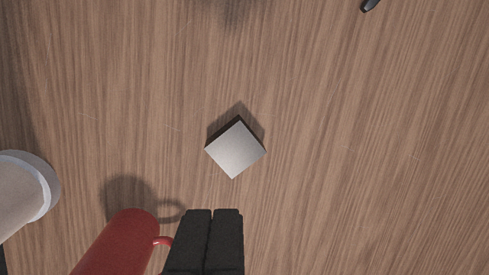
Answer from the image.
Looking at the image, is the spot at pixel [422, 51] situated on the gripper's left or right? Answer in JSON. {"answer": "right"}
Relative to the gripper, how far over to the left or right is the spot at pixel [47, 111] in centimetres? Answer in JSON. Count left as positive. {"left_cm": 20.3}
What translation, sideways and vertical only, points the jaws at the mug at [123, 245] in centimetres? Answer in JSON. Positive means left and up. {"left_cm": 11.2, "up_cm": -11.8}
